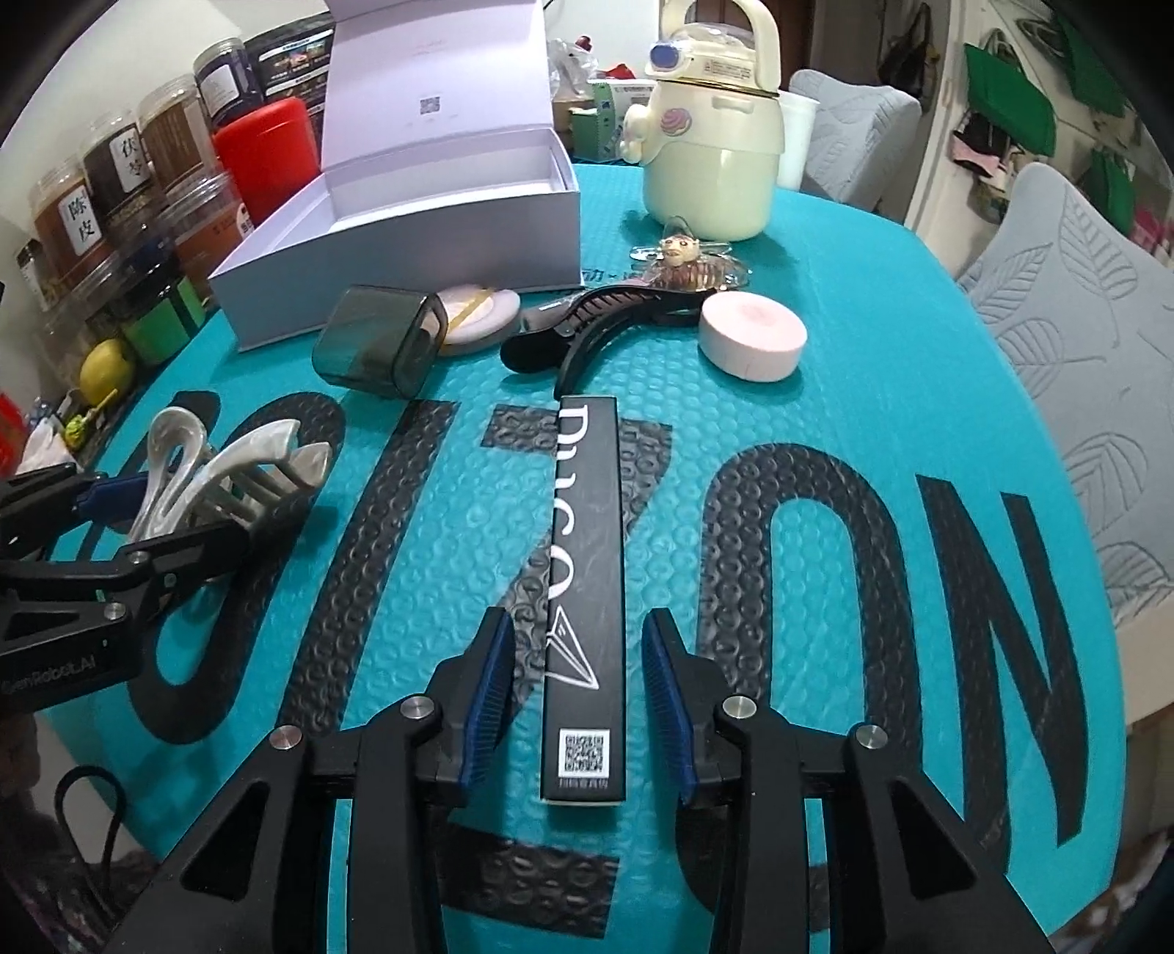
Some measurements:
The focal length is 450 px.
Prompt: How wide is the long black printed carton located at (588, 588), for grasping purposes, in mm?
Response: About 18 mm.

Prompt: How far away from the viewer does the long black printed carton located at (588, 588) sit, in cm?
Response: I'd say 10.6 cm.

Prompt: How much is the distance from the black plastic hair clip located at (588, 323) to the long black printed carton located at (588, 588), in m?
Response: Straight line: 0.120 m.

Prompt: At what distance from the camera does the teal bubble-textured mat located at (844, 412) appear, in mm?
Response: Estimated at 176 mm.

